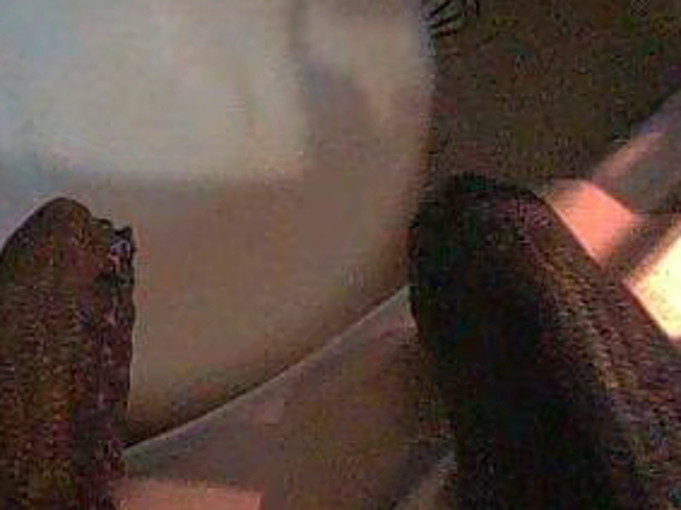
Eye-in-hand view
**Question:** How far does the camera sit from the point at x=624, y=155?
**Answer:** 14.6 cm

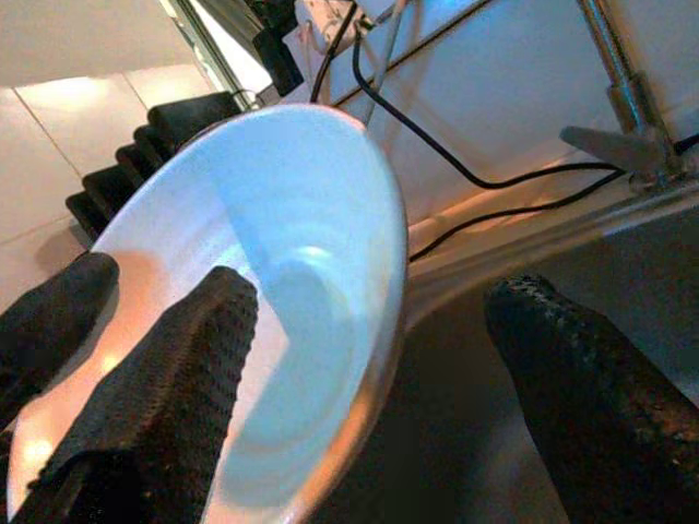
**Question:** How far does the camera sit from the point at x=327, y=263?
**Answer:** 17.6 cm

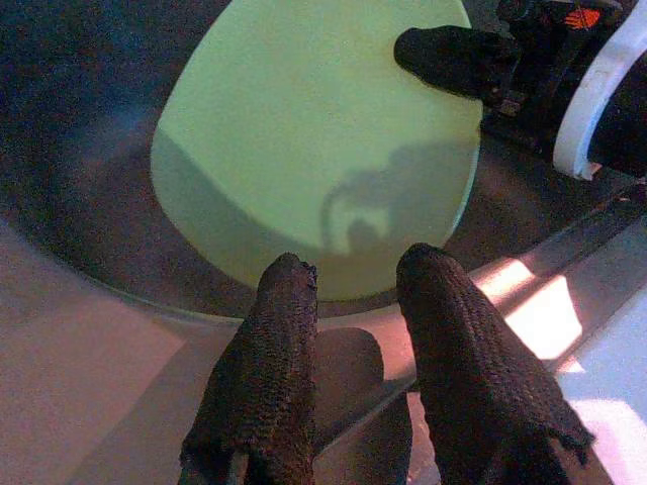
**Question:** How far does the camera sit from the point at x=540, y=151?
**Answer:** 18.7 cm

